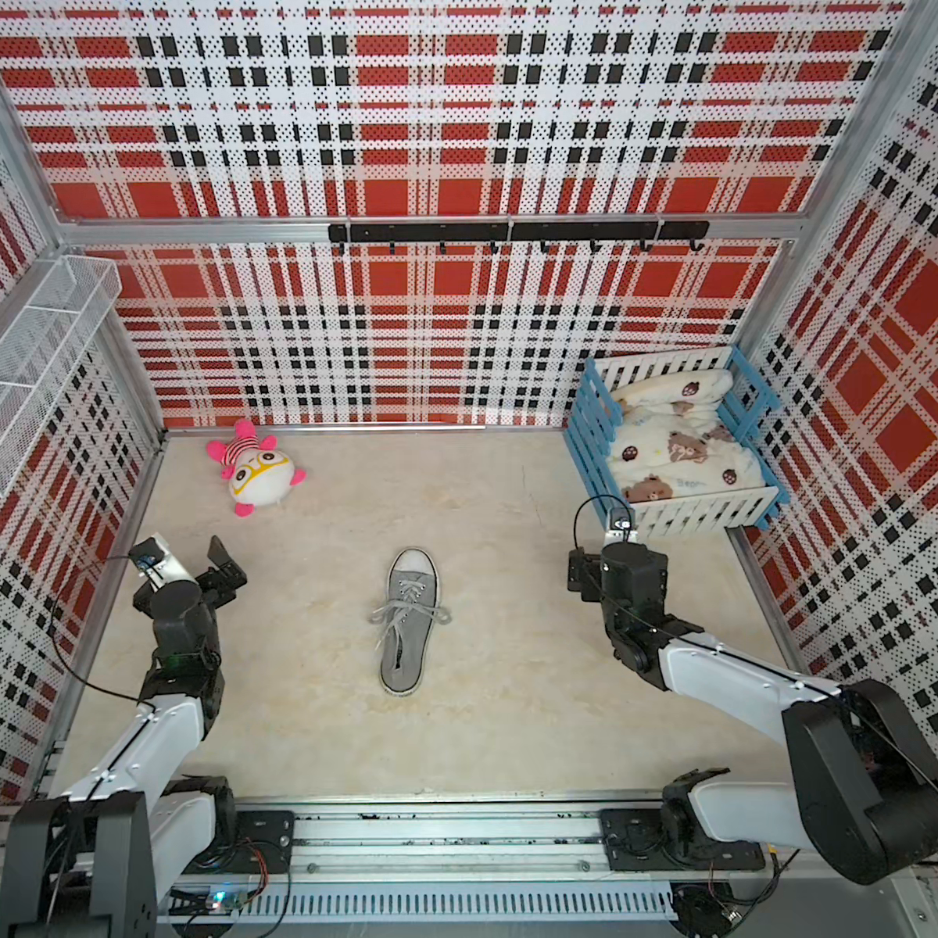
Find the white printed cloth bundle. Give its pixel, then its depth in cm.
(670, 439), 105.9 cm
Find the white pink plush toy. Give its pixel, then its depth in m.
(256, 472), 1.064 m
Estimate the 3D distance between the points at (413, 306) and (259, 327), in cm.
30.1
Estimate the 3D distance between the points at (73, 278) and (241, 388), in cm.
38.4
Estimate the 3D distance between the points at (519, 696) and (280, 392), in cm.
77.9
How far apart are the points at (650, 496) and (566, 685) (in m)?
0.368
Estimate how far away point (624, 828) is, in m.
0.753
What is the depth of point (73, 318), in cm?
79.7
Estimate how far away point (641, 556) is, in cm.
69.8
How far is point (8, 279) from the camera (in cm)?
82.7
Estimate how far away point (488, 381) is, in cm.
121.3
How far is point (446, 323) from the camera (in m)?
1.094
